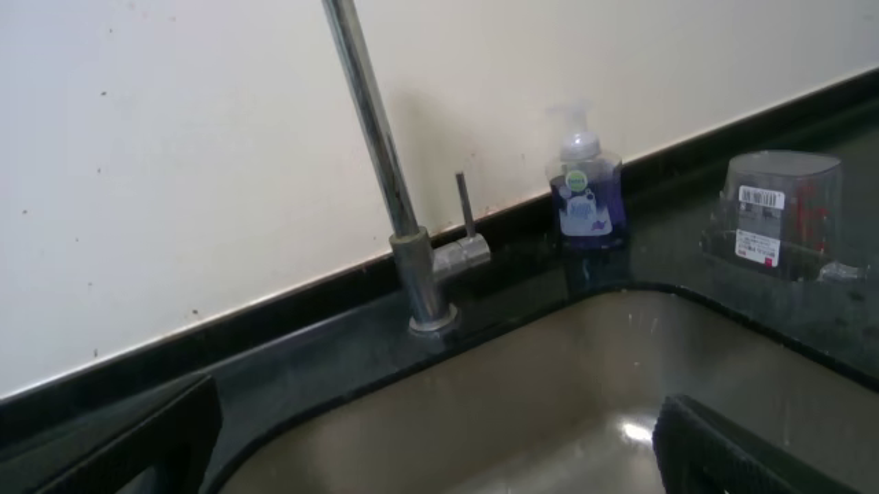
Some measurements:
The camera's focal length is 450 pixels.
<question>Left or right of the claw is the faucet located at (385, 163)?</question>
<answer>left</answer>
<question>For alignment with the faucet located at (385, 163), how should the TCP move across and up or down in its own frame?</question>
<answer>left by 5.2 cm and down by 4.4 cm</answer>
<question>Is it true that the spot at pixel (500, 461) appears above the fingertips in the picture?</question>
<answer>no</answer>
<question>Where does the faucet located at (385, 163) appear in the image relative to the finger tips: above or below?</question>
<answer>above</answer>
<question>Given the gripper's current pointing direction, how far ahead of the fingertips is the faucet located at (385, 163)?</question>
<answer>31.7 cm</answer>
